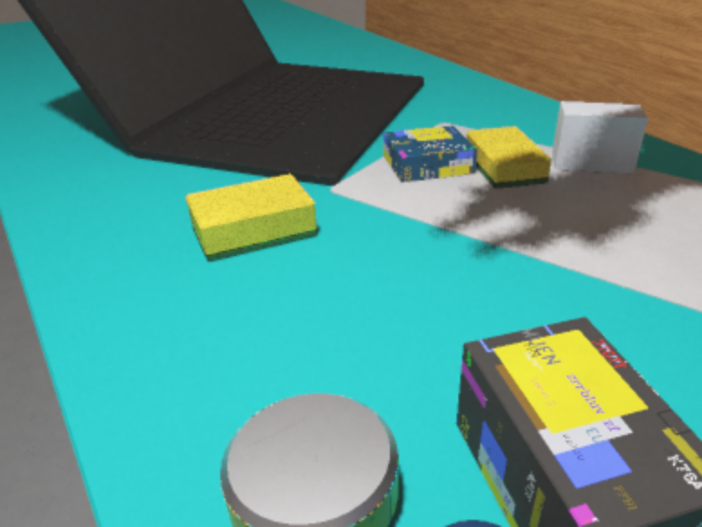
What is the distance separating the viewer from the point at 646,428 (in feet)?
0.815

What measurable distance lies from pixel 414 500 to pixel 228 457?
9.6cm

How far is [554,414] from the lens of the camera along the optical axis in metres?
0.258

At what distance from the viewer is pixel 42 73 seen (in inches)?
37.65

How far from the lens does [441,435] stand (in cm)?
33.1

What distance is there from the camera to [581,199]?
0.560 metres

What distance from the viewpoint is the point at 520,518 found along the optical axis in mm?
266

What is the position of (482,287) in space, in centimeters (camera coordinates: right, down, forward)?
(10.2, 2.0, 44.8)

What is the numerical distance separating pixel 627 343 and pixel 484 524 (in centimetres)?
21.3

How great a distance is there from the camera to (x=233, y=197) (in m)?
0.513

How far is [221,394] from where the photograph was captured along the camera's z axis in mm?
368

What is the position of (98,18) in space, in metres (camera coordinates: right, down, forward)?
(-0.271, -0.263, 0.683)

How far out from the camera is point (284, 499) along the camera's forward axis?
26.3 cm

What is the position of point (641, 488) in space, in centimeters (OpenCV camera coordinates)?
(11.6, 9.0, 22.4)

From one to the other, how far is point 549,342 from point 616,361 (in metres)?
0.034
